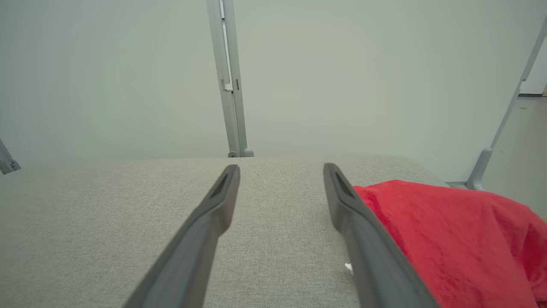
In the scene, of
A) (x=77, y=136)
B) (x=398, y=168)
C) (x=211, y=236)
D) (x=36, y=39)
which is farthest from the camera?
(x=77, y=136)

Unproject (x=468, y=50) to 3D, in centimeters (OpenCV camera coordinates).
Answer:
(62.9, -32.7, 64.2)

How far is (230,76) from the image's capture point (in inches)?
28.14

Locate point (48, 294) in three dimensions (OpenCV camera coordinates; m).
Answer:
(-0.258, 0.165, 0.228)

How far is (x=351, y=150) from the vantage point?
2.678 feet

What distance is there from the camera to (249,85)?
725mm

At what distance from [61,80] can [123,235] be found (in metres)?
0.779

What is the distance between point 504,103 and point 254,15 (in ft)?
3.004

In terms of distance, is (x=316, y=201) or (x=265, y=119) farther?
(x=265, y=119)

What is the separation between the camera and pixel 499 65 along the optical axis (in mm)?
655

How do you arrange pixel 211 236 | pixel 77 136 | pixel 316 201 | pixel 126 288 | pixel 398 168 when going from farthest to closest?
pixel 77 136
pixel 398 168
pixel 316 201
pixel 126 288
pixel 211 236

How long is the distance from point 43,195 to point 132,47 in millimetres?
505

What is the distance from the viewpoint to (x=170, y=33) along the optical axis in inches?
25.63

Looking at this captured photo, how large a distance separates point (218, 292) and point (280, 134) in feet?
2.034

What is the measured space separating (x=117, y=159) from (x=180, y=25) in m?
0.587

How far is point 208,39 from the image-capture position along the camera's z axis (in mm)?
657

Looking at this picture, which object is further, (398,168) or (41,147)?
(41,147)

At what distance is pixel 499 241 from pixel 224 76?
2.379ft

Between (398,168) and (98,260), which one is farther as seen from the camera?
(398,168)

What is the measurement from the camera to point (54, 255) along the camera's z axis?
0.897 ft

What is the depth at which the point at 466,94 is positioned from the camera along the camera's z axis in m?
0.704

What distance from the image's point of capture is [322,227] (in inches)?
11.84

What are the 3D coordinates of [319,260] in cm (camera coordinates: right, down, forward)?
(6.0, 13.2, 25.7)
